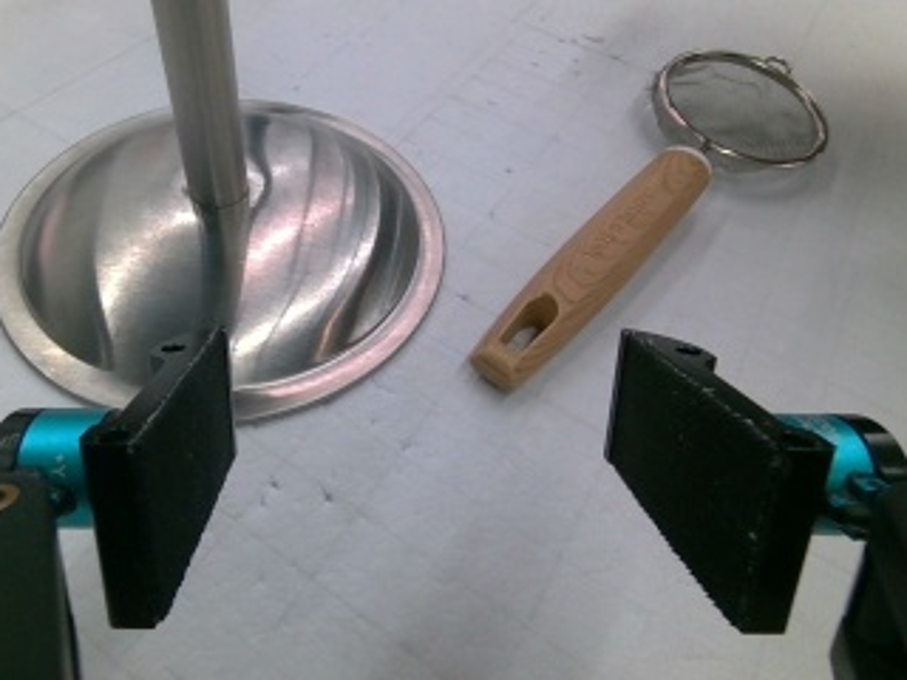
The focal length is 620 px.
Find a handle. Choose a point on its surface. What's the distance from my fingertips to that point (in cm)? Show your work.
Where the fingertips would meet: pixel (415, 381), depth ≈ 11.4 cm
Handle: pixel (582, 276), depth ≈ 18.8 cm
Forward = object depth - fingertip depth = 18.8 - 11.4 = 7.4 cm
Right of the fingertips ≈ 5.7 cm
Down from the fingertips ≈ -2.7 cm
Total distance = √(forward² + right² + down²) = √(7.4² + 5.7² + (-2.7)²) = 9.7 cm
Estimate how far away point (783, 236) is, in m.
0.231
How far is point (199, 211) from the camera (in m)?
0.201
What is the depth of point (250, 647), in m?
0.138
